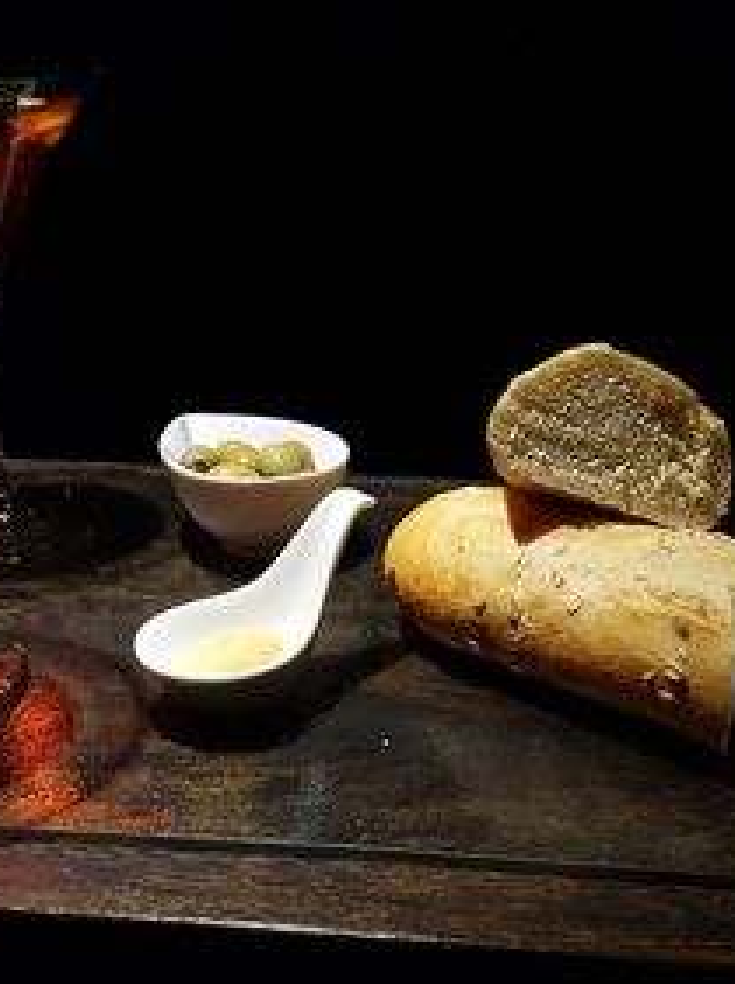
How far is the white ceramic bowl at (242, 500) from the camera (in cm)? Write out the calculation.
Edge pixels: (158, 453), (351, 453)
Actual span parallel to the image plane: about 7.3 cm
Span in the image = 351 - 158 = 193 px
Focal length: about 1160 px
Depth = focal length * actual span / span in the image = 1160 * 7.3 / 193 = 43.9 cm
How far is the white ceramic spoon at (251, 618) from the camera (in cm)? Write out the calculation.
Edge pixels: (138, 667), (376, 500)
Actual span parallel to the image plane: about 9.7 cm
Span in the image = sqrt((376 - 138)^2 + (667 - 500)^2) = 291 px
Depth = focal length * actual span / span in the image = 1160 * 9.7 / 291 = 38.7 cm
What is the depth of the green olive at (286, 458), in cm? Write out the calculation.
Edge pixels: (259, 460), (313, 456)
Actual span parallel to the image plane: about 2.1 cm
Span in the image = sqrt((313 - 259)^2 + (460 - 456)^2) = 54 px
Depth = focal length * actual span / span in the image = 1160 * 2.1 / 54 = 45.1 cm
